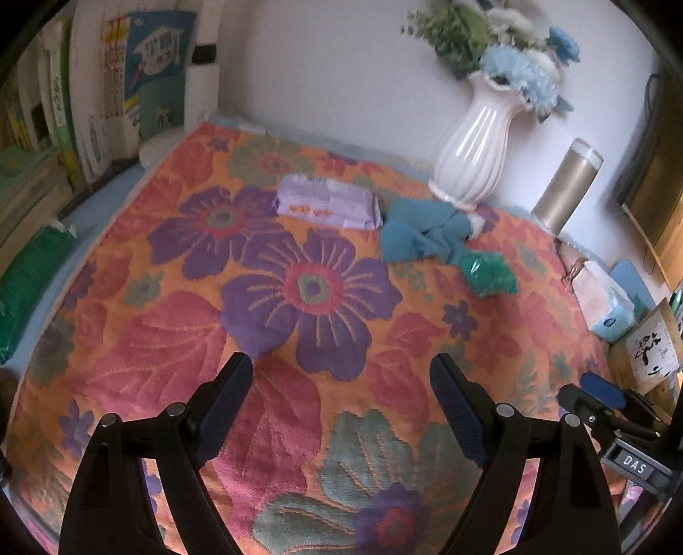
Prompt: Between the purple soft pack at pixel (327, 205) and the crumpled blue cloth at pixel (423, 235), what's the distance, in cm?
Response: 8.1

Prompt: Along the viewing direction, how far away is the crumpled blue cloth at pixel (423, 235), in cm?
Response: 20.5

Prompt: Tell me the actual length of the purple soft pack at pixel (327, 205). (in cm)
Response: 8.8

